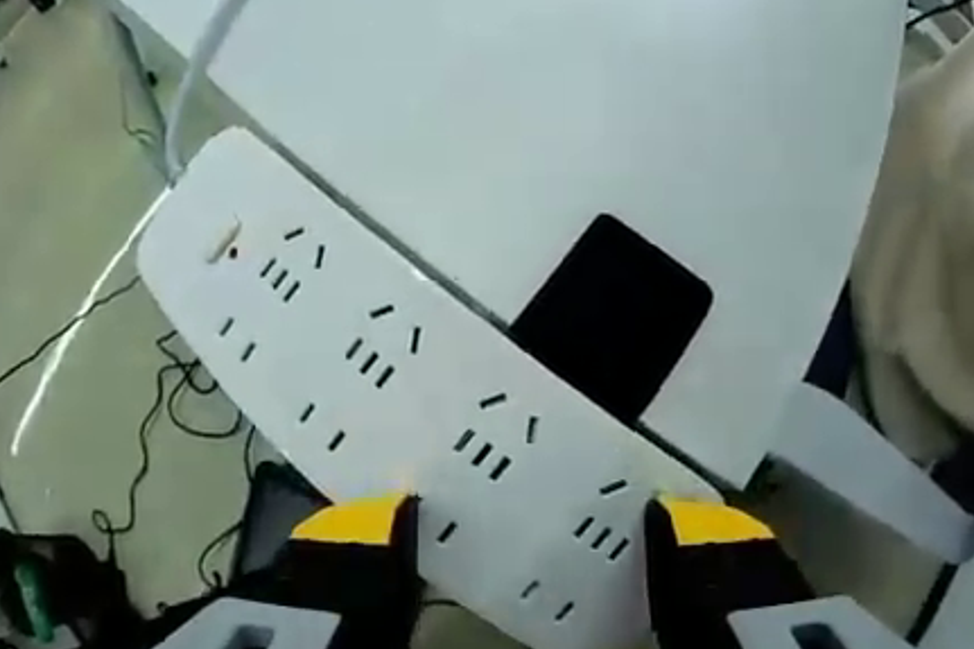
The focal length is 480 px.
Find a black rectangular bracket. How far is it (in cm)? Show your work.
Position in the image: (613, 313)
Endpoints: (553, 271), (677, 361)
Size in the image = √((677 − 553)² + (361 − 271)²) = 153 px
Actual size ≈ 5.1 cm
Distance from the camera = focal length × actual size ÷ size in the image = 480 × 5.1 ÷ 153 = 16.0 cm
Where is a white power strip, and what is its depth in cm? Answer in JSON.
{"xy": [360, 353], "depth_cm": 13.3}
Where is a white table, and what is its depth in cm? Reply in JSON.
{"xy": [627, 10], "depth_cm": 20.2}
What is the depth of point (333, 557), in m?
0.073
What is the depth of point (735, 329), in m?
0.154
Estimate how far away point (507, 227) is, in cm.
16.2
